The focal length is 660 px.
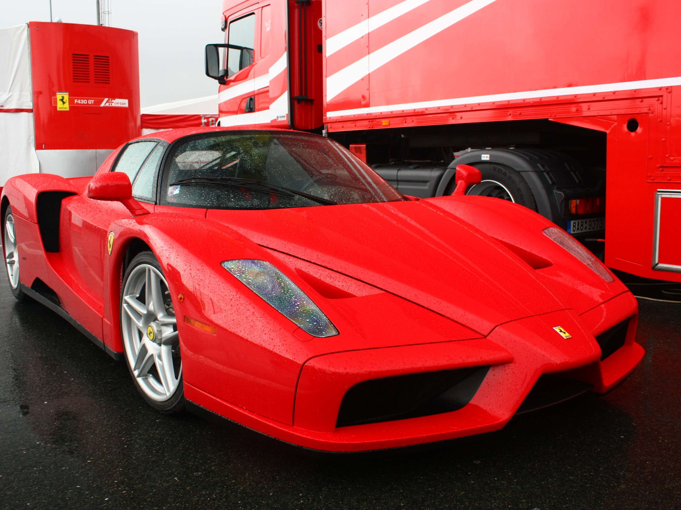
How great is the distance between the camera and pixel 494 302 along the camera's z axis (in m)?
2.15

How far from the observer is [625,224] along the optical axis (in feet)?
14.0

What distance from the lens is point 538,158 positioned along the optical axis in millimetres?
4888

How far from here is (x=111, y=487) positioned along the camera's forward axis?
77.2 inches

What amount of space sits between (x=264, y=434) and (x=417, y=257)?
86 centimetres

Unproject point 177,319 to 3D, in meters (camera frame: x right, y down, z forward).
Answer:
(-0.54, 0.21, 2.18)

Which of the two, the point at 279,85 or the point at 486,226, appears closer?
the point at 486,226

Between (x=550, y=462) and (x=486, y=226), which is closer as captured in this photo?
(x=550, y=462)

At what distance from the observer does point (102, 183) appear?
2.59 meters

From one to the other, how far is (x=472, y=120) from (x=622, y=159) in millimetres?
1251

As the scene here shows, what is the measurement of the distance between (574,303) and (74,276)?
2395mm

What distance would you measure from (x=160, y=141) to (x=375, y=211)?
1.13 m

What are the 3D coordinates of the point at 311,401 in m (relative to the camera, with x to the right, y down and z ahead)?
(-0.08, 0.40, 1.82)

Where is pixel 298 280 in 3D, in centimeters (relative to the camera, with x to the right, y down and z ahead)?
(-14, 8, 211)

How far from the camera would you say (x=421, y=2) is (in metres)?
5.34

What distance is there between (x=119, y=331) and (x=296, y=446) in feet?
3.92

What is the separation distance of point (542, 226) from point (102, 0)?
28.0 meters

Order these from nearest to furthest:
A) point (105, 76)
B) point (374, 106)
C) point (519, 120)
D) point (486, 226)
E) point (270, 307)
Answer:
1. point (270, 307)
2. point (486, 226)
3. point (519, 120)
4. point (374, 106)
5. point (105, 76)

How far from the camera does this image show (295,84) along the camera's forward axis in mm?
6809

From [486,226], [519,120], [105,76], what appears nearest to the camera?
[486,226]

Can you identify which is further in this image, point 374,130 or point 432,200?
point 374,130

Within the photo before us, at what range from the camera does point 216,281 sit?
2077 mm

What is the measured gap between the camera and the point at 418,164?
6.25m
